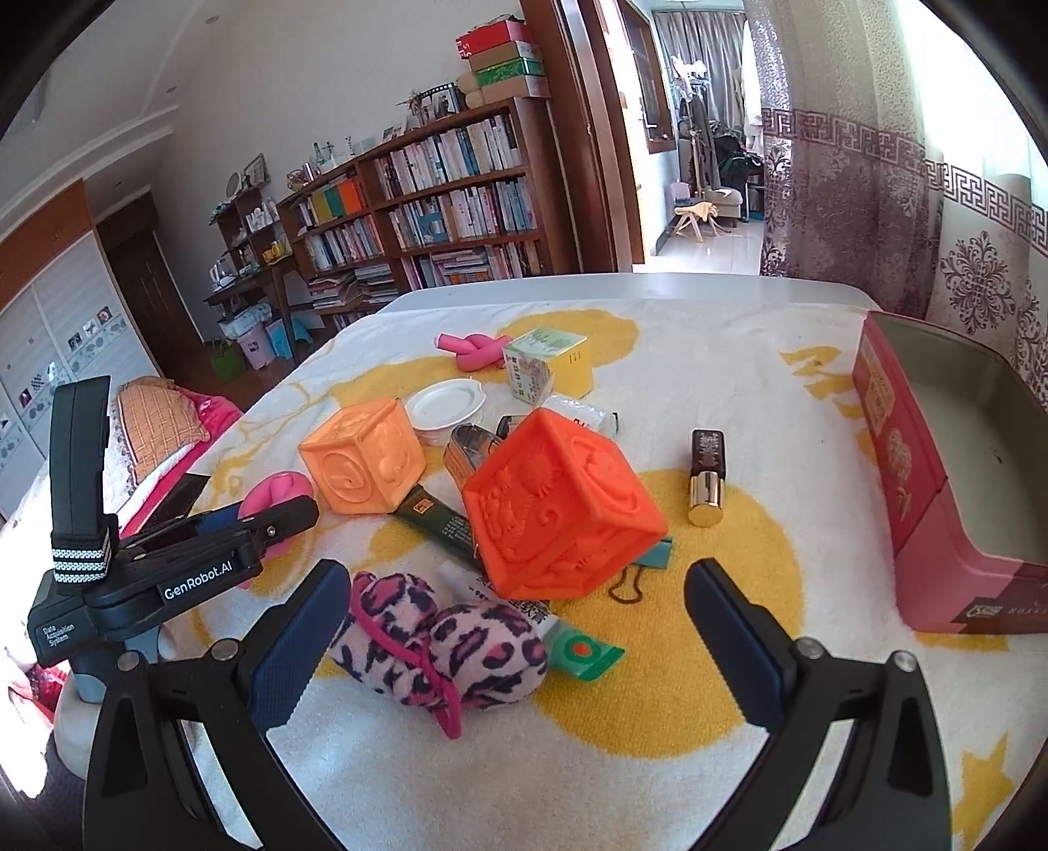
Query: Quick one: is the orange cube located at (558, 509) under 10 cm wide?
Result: Yes
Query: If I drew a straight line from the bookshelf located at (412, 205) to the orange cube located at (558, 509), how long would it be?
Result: 175.3 cm
